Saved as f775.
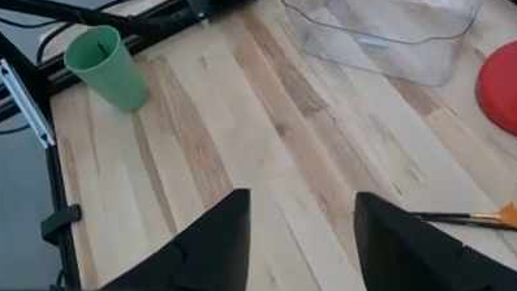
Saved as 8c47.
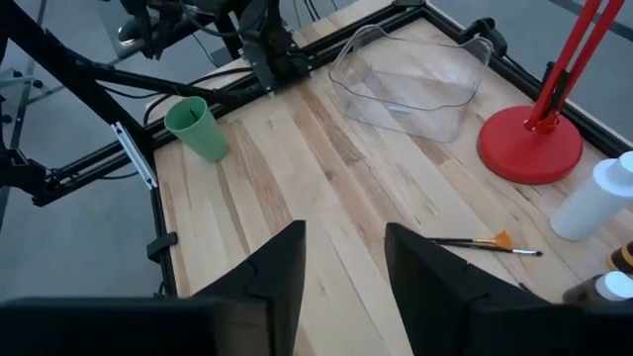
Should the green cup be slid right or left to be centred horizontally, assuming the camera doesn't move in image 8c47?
right
